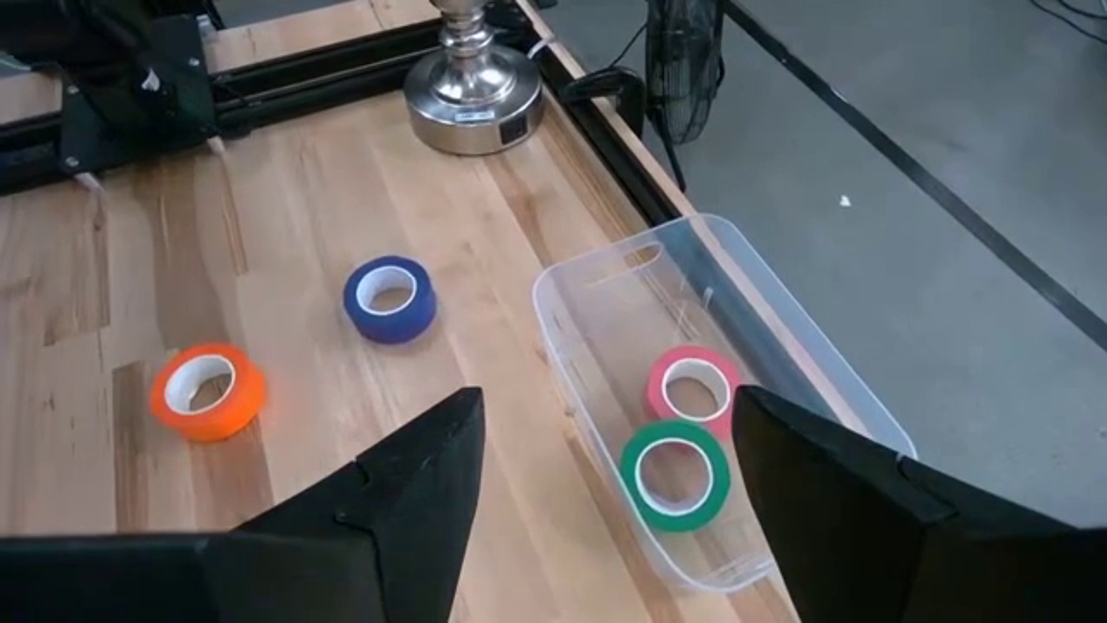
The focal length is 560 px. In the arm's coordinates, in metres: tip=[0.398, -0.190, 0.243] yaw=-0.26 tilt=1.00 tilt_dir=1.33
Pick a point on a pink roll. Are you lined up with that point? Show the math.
Pink roll: at (696, 385)
Spot straight below the gripper: (592, 613)
Offset right in the image ~ 0.070 m
Offset up in the image ~ 0.130 m
Image right, in the arm's axes = (cos(yaw), sin(yaw)) = (cos(-0.26), sin(-0.26)) = (0.966, -0.257)
Image up, in the arm's axes = (-sin(yaw), cos(yaw)) = (0.257, 0.966)
Move = offset right * image right + offset up * image up = 0.070 * (0.966, -0.257) + 0.130 * (0.257, 0.966) = (0.101, 0.108) m
New position = tip + move = (0.398, -0.190) + (0.101, 0.108) = (0.499, -0.082) m
Distance to move = sqrt(0.101**2 + 0.108**2) = 0.148 m
Lined up (within 0.02 m)? 0.148 >= 0.02, so no
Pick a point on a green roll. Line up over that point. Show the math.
Green roll: at (673, 476)
Spot straight below the gripper: (592, 613)
Offset right in the image ~ 0.049 m
Offset up in the image ~ 0.071 m
Image right, in the arm's axes = (cos(yaw), sin(yaw)) = (cos(-0.26), sin(-0.26)) = (0.966, -0.257)
Image up, in the arm's axes = (-sin(yaw), cos(yaw)) = (0.257, 0.966)
Move = offset right * image right + offset up * image up = 0.049 * (0.966, -0.257) + 0.071 * (0.257, 0.966) = (0.066, 0.056) m
New position = tip + move = (0.398, -0.190) + (0.066, 0.056) = (0.464, -0.134) m
Distance to move = sqrt(0.066**2 + 0.056**2) = 0.087 m
Lined up before moving (within 0.02 m)? 0.087 >= 0.02, so no
